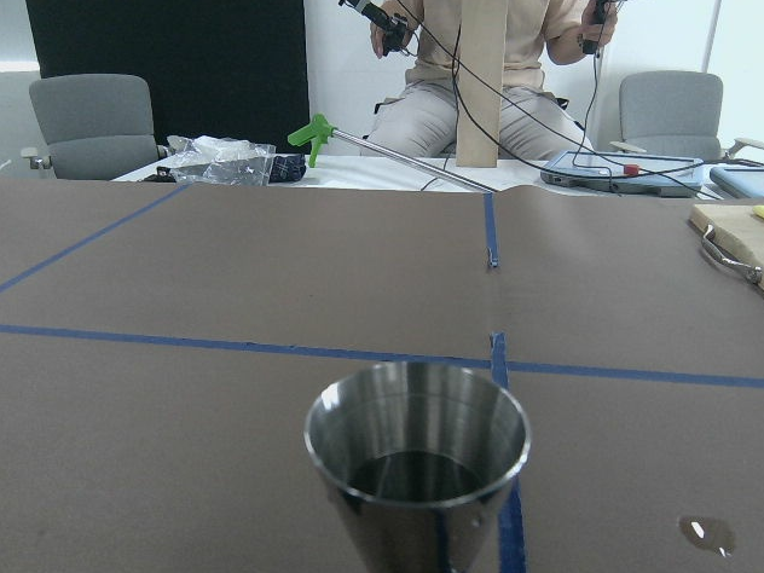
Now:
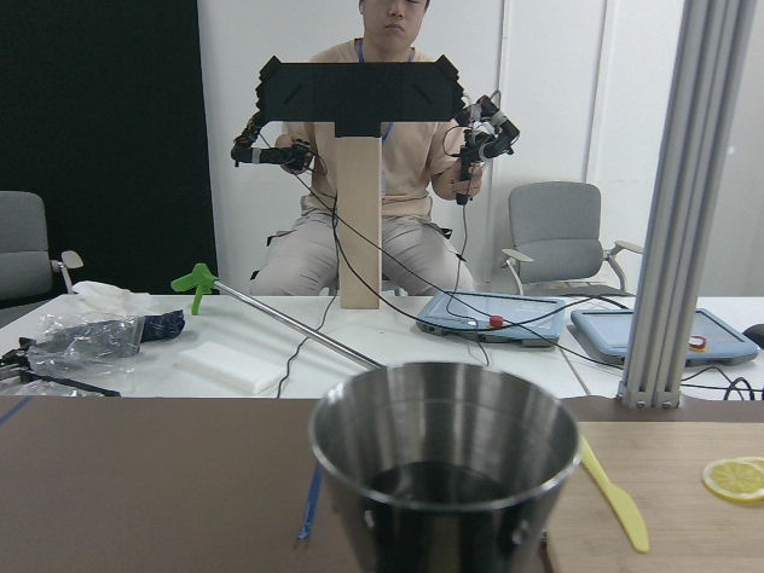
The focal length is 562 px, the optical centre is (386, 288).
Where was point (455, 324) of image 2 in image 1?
[584, 173]
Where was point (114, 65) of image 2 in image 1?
out of view
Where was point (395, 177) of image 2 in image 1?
[510, 44]
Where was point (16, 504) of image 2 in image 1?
[203, 240]
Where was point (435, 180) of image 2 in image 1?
[552, 45]
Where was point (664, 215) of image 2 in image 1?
out of view
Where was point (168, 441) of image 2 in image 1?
[332, 212]
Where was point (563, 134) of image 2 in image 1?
[686, 18]
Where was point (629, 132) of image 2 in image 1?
[762, 15]
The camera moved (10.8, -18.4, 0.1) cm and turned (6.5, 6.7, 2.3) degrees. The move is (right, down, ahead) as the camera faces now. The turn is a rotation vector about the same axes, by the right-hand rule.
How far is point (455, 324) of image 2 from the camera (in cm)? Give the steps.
Same point in image 1: (584, 173)
Lens distortion: small
Without the rotation = (584, 173) rotated by (-6.5, -6.7, -2.3) degrees = (507, 235)
Parallax in y = 235 − 324 = -89 px
Pixels from centre = 235 − 288 = -53 px
Depth = (focal length × move down − pixels from centre × move ahead) / parallax = (562 × (-18.4) − (-53) × 0.1) / (-89) = (-10340.8 − (-5.3)) / (-89) = -10335.5 / (-89) = 116.1 cm
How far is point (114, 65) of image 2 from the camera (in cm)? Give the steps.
Same point in image 1: out of view, so can't triangulate
Depth ≈ 223.7 cm
